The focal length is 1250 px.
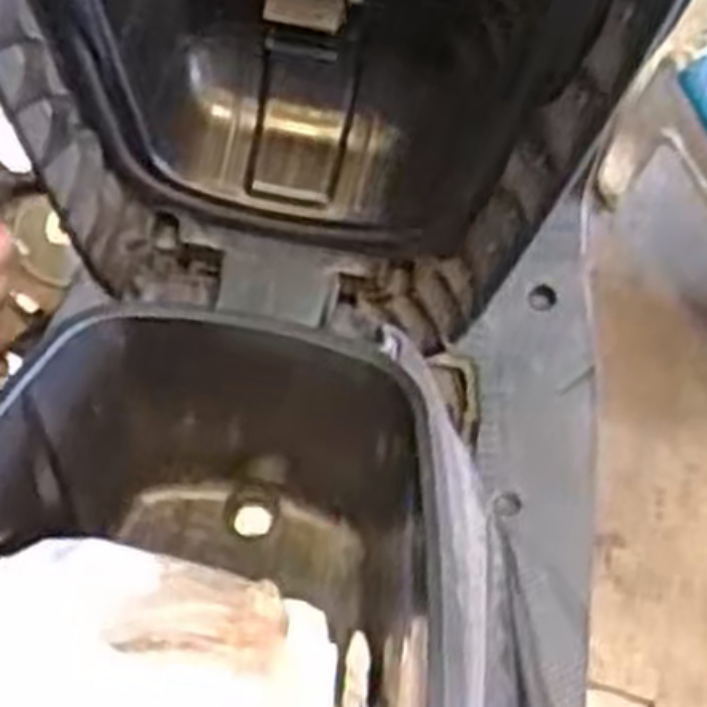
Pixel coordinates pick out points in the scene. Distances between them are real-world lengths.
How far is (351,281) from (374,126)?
0.07 meters

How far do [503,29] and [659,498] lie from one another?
80.0 centimetres

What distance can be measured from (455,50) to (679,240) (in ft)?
2.85

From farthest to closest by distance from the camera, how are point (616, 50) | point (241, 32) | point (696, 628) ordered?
point (696, 628)
point (241, 32)
point (616, 50)

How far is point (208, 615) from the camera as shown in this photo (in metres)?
0.52

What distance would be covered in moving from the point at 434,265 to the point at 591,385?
373 mm

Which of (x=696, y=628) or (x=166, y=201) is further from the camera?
(x=696, y=628)

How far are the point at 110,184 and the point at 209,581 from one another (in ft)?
0.61

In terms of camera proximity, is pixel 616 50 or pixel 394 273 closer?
pixel 616 50

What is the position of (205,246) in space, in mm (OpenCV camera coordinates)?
(-69, -49, 585)

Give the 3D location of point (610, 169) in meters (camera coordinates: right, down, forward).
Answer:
(0.263, -0.186, 1.321)

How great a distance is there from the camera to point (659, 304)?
1.32m

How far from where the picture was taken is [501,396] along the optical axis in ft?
3.05

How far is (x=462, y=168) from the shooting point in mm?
540

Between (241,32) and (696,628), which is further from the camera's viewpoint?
(696,628)

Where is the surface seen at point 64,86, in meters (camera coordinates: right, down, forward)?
(-0.119, -0.109, 0.525)

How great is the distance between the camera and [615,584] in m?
1.16

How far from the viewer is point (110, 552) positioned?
0.48 metres

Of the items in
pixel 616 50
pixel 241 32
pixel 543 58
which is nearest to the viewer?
pixel 616 50

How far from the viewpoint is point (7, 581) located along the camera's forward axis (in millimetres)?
467

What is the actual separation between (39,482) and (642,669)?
713 millimetres

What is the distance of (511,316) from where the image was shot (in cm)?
96.1

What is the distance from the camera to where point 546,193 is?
501mm
